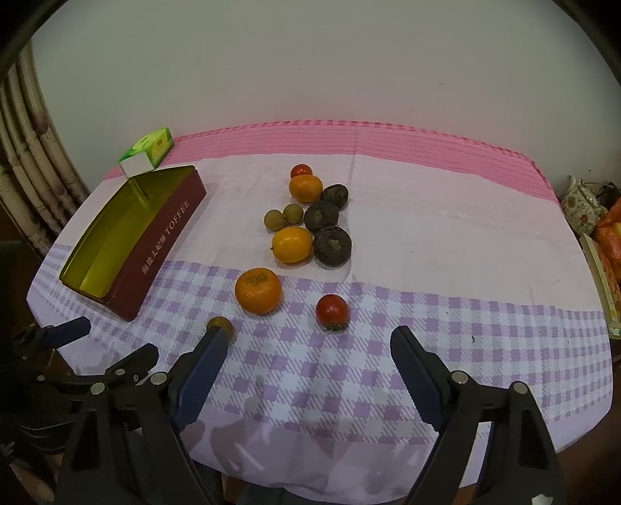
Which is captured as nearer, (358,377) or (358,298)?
(358,377)

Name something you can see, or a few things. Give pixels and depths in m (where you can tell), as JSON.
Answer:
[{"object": "patterned curtain", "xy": [27, 155]}, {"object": "green tissue box", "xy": [150, 149], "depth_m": 0.410}, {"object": "open toffee tin", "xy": [163, 241], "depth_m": 0.262}, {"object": "flowered ceramic pot", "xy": [580, 204]}]

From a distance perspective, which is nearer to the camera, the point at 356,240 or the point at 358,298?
the point at 358,298

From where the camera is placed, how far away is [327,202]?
254 mm

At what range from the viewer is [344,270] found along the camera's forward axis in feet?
0.769

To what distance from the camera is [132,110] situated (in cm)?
46.1

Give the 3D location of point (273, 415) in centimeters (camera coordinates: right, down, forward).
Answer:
(-2.8, 11.9, 15.9)

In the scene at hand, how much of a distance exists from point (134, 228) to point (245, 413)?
0.330m

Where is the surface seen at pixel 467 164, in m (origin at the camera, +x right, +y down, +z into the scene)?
(0.294, -0.185, 0.344)

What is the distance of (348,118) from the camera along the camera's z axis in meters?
0.450

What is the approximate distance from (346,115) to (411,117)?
0.143 metres

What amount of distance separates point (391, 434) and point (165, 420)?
16.3 centimetres

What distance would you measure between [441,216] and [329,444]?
280 millimetres

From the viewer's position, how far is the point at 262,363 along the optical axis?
0.612 feet

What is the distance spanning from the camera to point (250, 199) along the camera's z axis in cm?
31.9

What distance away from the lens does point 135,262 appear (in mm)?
217

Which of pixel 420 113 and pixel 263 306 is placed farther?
pixel 420 113

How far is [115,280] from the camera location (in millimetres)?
190
